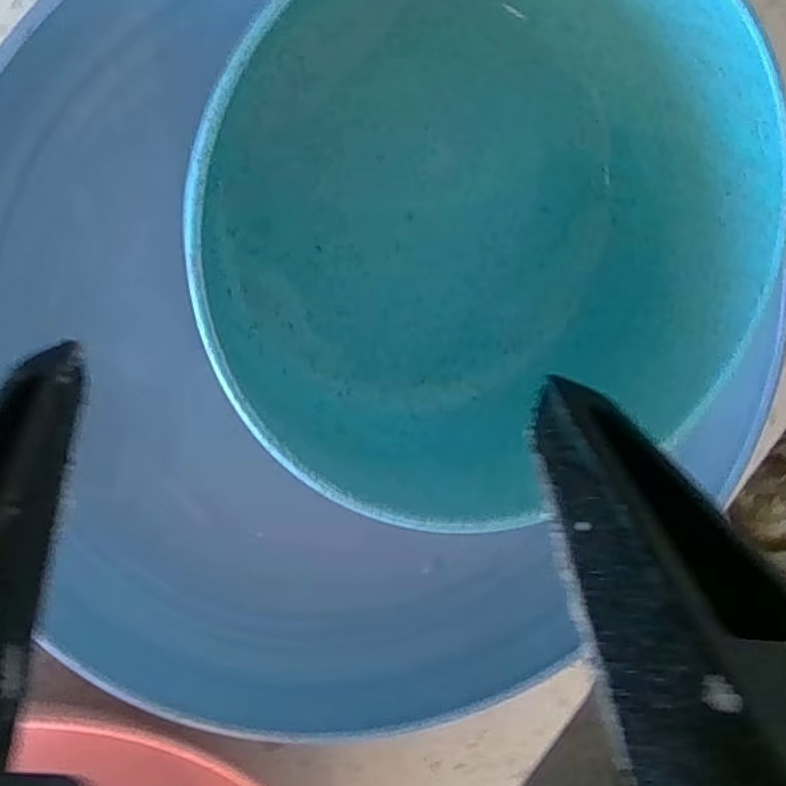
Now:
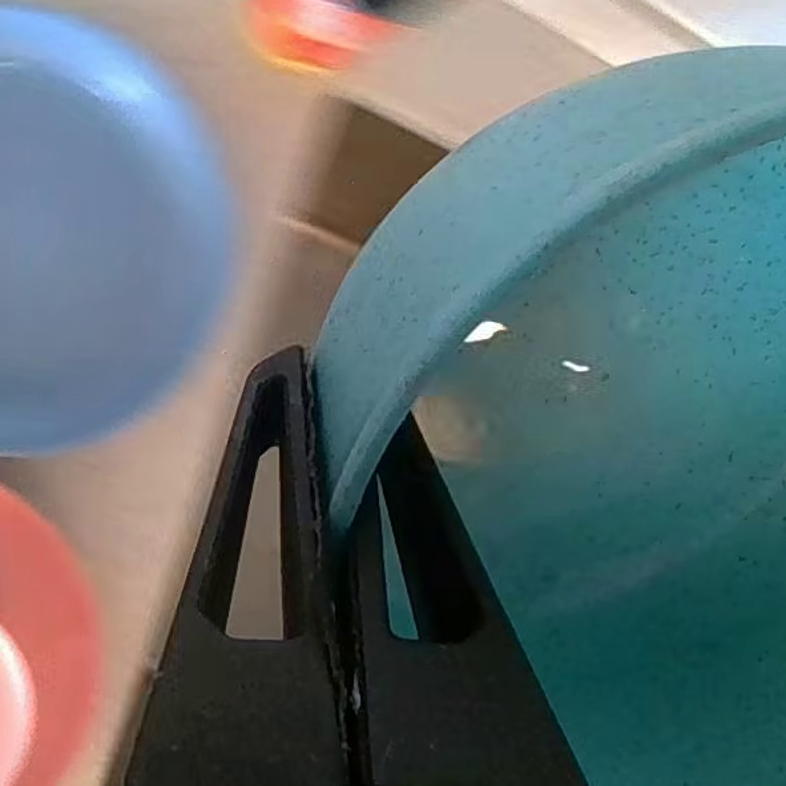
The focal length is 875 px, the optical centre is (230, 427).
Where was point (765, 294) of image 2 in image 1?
out of view
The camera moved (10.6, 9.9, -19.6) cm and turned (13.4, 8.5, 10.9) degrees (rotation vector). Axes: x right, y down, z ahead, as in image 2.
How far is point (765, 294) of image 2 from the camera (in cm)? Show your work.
In image 1: out of view, so can't triangulate
Depth by eye ≈ 14.6 cm
